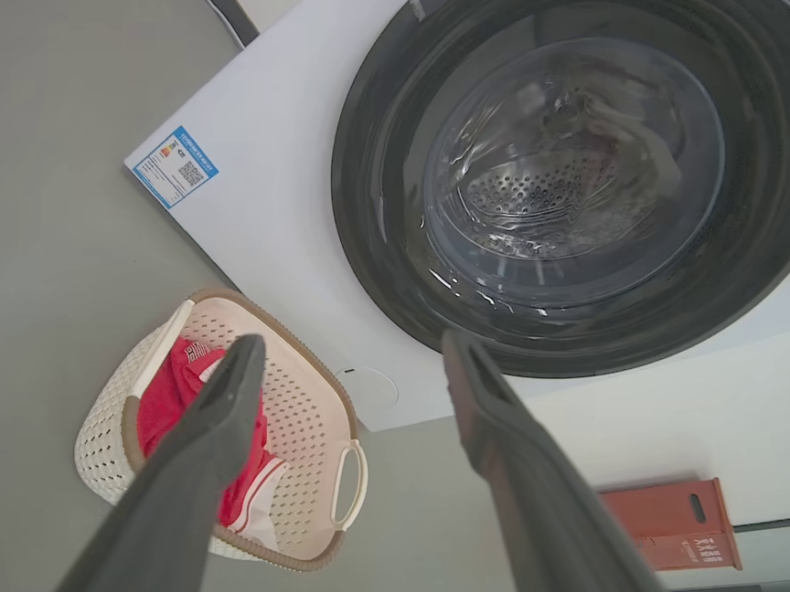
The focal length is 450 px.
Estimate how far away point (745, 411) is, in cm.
118.9
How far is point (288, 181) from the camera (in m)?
0.543
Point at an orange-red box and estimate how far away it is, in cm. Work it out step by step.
Location: (667, 522)
Edges: (664, 482), (676, 569)
Size in the image = √((676 − 664)² + (569 − 482)²) = 88 px
Physical size ≈ 28.9 cm
Distance from the camera = focal length × physical size / size in the image = 450 × 28.9 / 88 = 147.8 cm
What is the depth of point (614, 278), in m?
0.533
